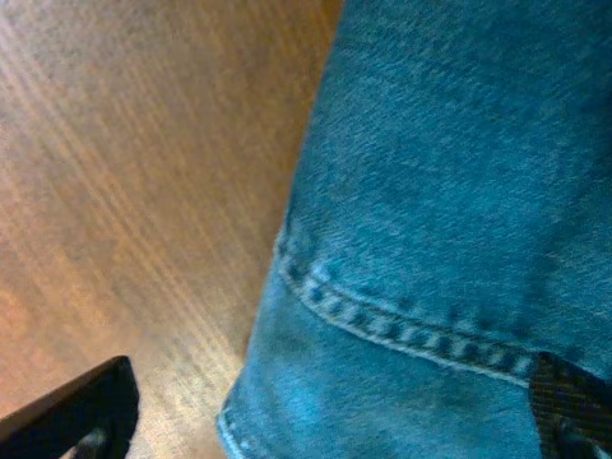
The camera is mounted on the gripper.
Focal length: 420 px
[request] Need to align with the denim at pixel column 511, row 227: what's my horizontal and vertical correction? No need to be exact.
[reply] 4 centimetres right, 3 centimetres up.
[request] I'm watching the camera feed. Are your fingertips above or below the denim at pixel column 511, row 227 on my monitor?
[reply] Below.
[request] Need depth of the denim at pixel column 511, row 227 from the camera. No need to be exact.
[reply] 9 centimetres.
